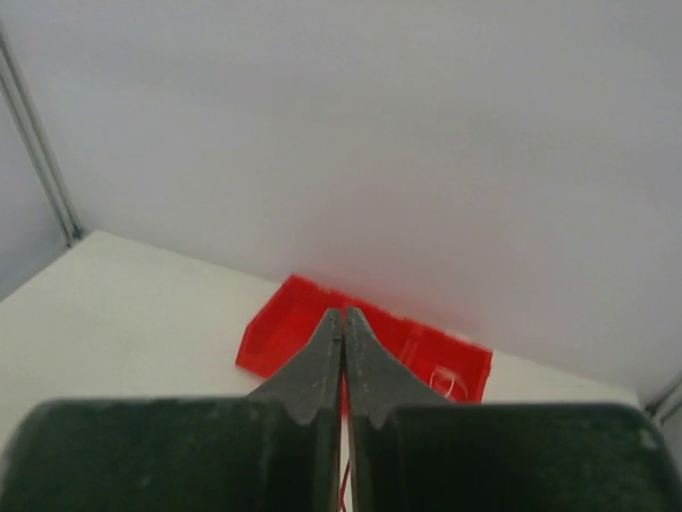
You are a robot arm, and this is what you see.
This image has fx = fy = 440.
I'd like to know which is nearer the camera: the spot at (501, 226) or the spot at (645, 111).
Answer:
The spot at (645, 111), it seems.
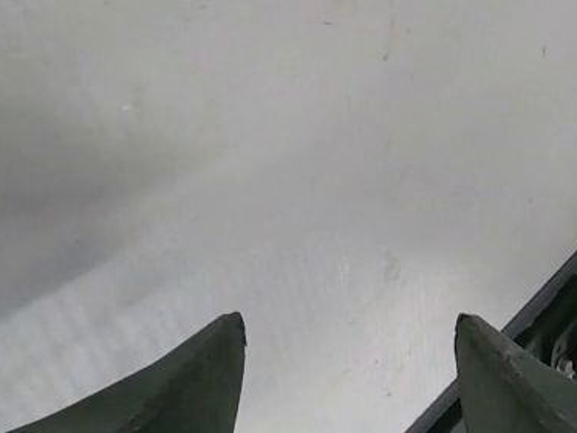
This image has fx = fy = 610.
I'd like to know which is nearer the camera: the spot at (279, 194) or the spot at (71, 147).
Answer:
The spot at (71, 147), it seems.
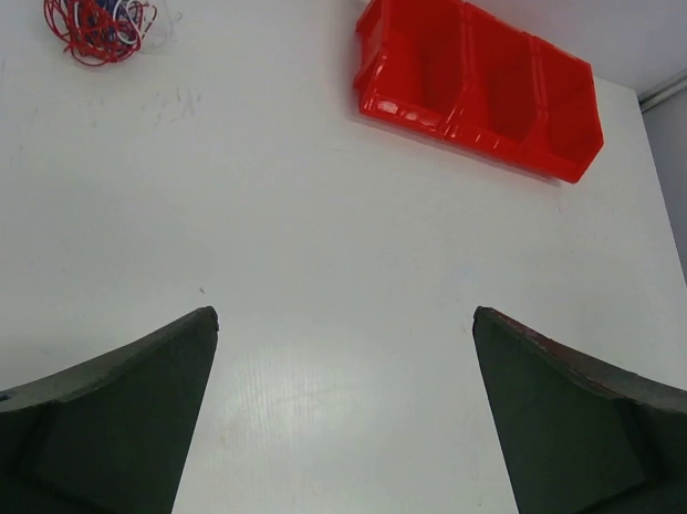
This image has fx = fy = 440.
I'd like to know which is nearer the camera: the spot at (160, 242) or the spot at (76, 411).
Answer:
The spot at (76, 411), it seems.
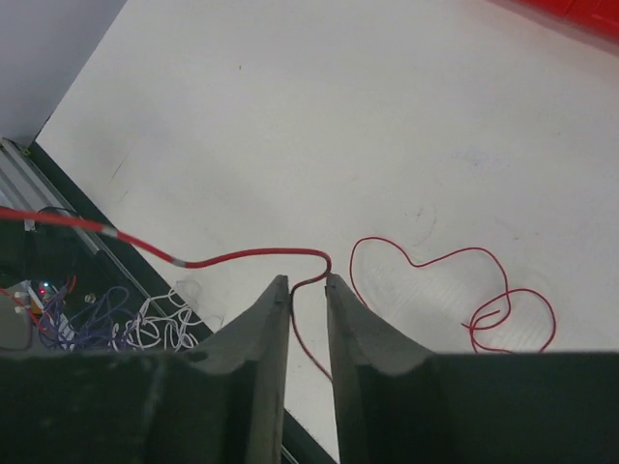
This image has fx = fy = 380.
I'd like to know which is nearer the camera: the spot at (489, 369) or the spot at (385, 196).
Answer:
The spot at (489, 369), it seems.
